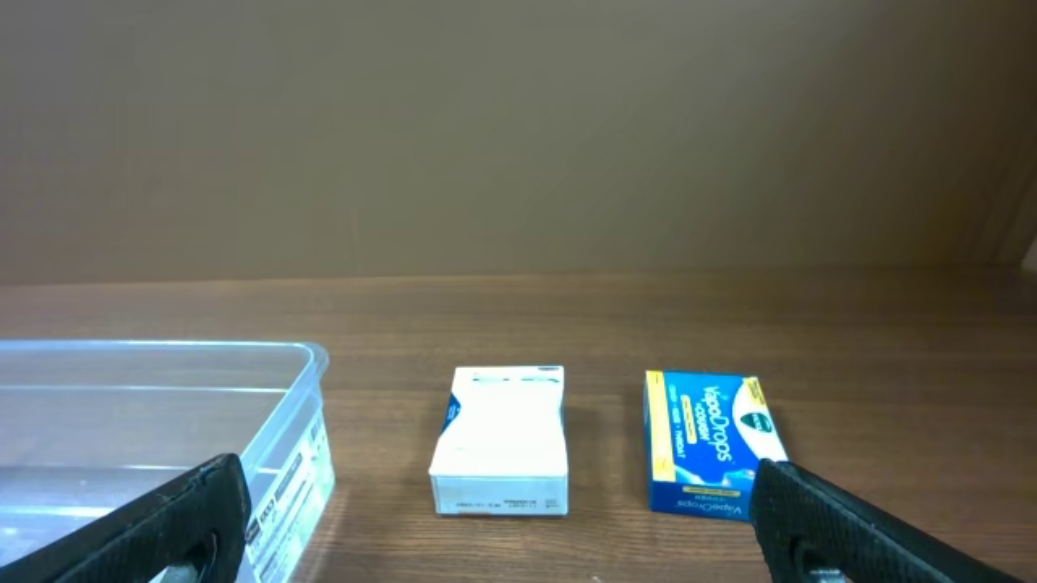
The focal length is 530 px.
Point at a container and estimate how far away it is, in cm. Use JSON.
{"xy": [123, 410], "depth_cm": 34.6}
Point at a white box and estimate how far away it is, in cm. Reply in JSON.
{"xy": [498, 470], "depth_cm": 29.8}
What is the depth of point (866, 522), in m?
0.07
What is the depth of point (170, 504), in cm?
7.3
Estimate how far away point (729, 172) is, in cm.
57.7
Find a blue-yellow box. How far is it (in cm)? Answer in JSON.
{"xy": [710, 431], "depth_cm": 33.2}
